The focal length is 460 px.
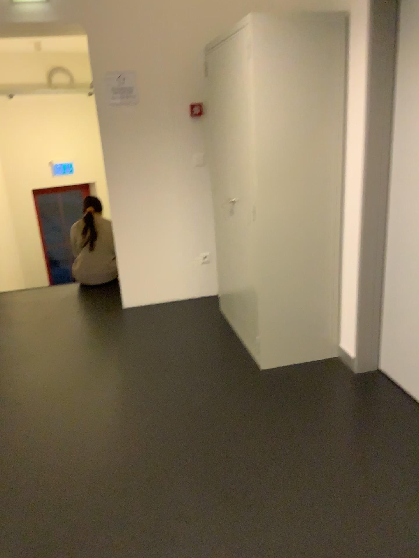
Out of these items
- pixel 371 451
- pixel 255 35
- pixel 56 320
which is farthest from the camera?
pixel 56 320

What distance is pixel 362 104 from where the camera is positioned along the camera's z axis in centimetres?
227

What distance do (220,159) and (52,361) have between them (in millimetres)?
1706

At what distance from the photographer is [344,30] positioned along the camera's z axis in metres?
2.33

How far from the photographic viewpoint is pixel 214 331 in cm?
338

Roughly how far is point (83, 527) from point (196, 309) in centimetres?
220

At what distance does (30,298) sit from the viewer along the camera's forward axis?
14.1ft

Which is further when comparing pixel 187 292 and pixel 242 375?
pixel 187 292

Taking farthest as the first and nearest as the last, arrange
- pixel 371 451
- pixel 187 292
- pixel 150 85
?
1. pixel 187 292
2. pixel 150 85
3. pixel 371 451

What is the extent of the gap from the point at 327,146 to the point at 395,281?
800 mm

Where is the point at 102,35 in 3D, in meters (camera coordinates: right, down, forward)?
(-0.74, -1.67, 3.26)

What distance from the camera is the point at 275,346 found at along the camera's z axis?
109 inches

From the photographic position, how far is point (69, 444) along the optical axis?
87.7 inches

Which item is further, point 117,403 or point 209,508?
point 117,403

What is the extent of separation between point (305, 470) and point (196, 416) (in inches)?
25.3

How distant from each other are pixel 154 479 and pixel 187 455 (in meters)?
0.19

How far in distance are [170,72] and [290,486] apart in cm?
289

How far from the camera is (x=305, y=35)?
90.4 inches

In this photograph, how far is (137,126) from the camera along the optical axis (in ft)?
11.5

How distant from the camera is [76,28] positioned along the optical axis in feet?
10.6

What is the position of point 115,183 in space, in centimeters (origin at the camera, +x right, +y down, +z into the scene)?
(-72, -69, 358)

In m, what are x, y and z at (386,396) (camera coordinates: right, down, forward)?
(0.94, 0.65, 2.45)

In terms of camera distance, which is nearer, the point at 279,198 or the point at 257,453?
the point at 257,453
